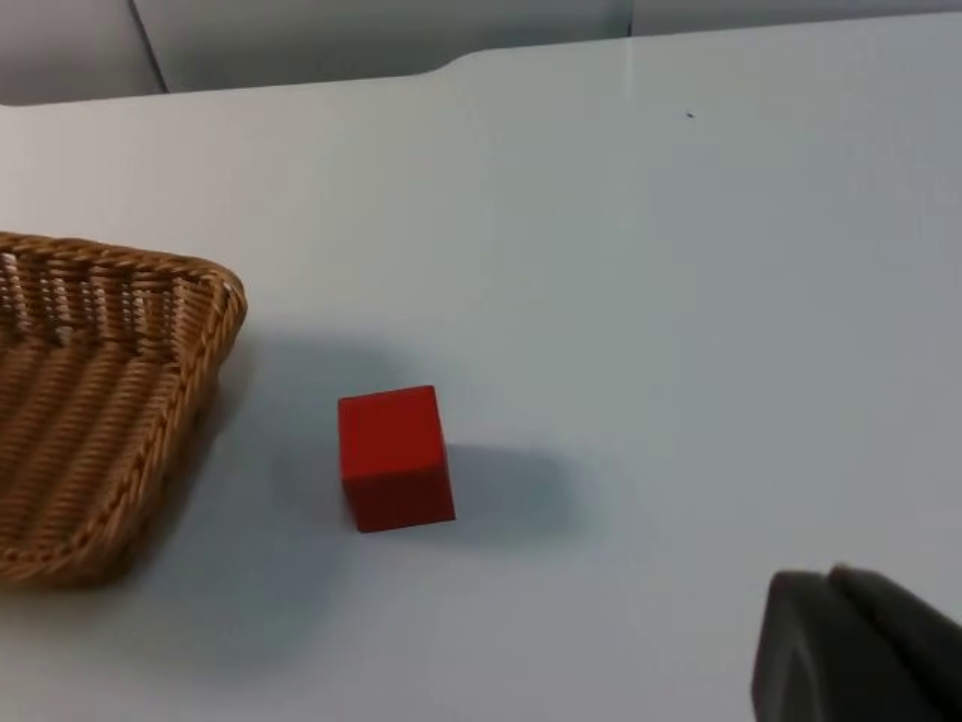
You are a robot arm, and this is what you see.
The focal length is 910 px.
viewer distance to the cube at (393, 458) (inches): 16.6
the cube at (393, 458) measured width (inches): 1.9
